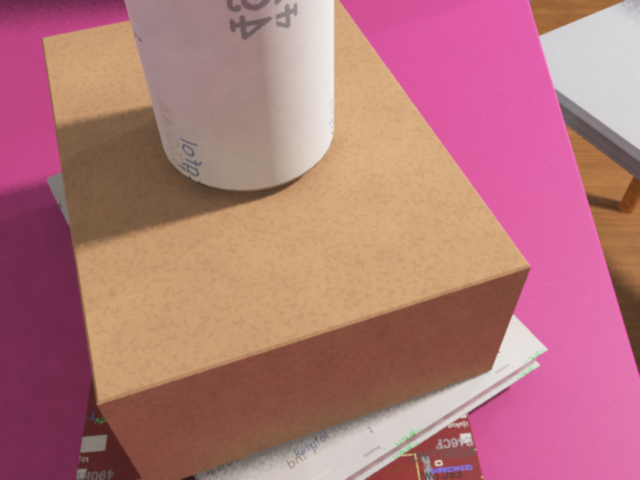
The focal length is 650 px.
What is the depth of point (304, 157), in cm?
23.2
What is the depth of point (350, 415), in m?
0.253
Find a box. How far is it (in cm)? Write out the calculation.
Pixel: (269, 270)
Opposite edges: (75, 262), (482, 200)
Size in pixels = √((482 - 75)² + (262 - 200)²) = 412 px
Physical size ≈ 14.3 cm
Depth = focal length × physical size / size in pixels = 650 × 14.3 / 412 = 22.6 cm
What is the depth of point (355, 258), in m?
0.218
